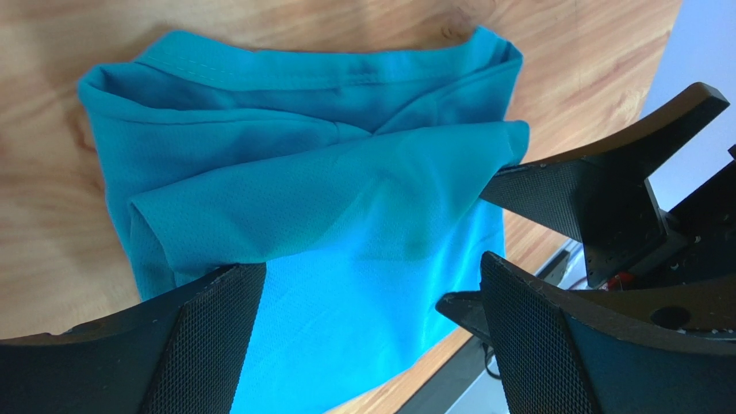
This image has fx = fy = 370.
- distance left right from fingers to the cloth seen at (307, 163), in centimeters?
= left 2.4
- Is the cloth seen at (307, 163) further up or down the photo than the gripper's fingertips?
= up
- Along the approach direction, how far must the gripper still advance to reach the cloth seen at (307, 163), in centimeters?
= 2.1
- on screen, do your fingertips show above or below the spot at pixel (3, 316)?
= above
